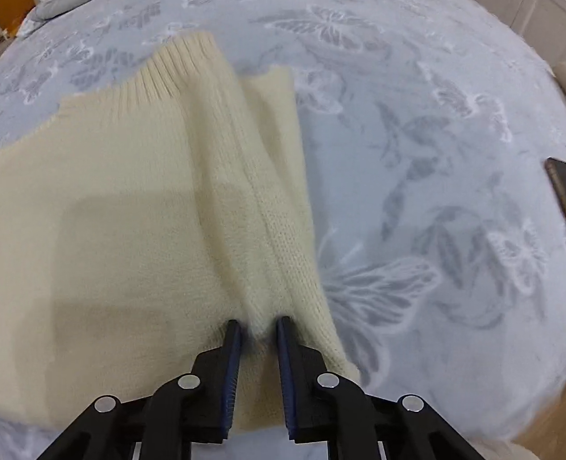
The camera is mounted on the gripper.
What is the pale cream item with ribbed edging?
A folded knit garment
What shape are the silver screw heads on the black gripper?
The silver screw heads are round.
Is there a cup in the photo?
No, there is no cup in the photo.
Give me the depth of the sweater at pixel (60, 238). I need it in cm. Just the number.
13.6
